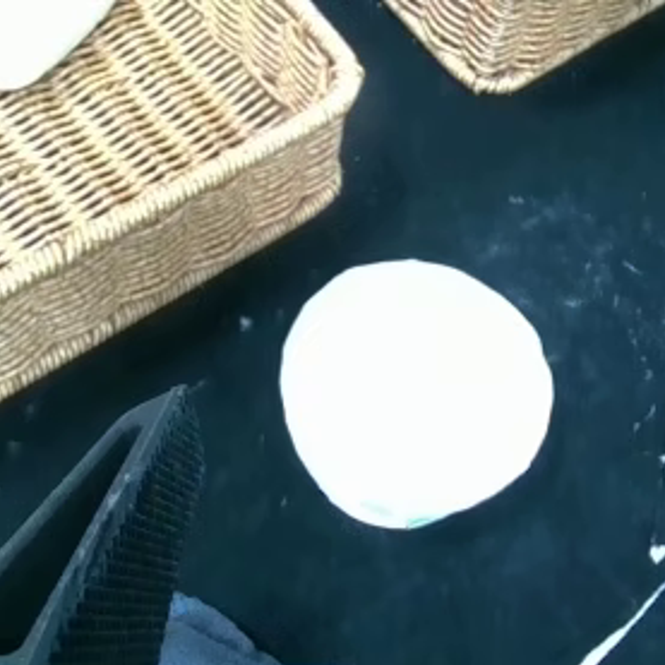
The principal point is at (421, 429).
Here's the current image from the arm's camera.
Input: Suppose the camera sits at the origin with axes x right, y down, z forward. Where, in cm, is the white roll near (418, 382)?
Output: -0.1, -1.7, 29.4
